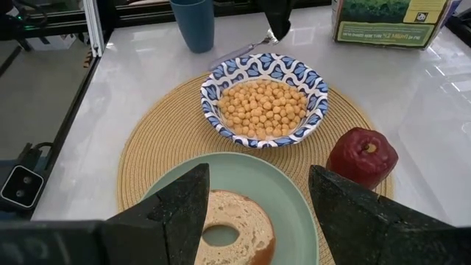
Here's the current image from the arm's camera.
> Give me the fingertip distance to the bowl at (272, 66). (Unit: centimetres)
Measured from the fingertips, the bowl at (272, 66) is 31.1 centimeters away.
> how far is the spoon handle in front of gripper along the direction its pointing
(Unit: centimetres)
Along the gripper's pointing direction, the spoon handle lies ahead of the fingertips by 40.3 centimeters.
> up/down in my cam frame to face the spoon handle
Judging by the wrist camera, the tool tip reaches alignment with the spoon handle by moving up.
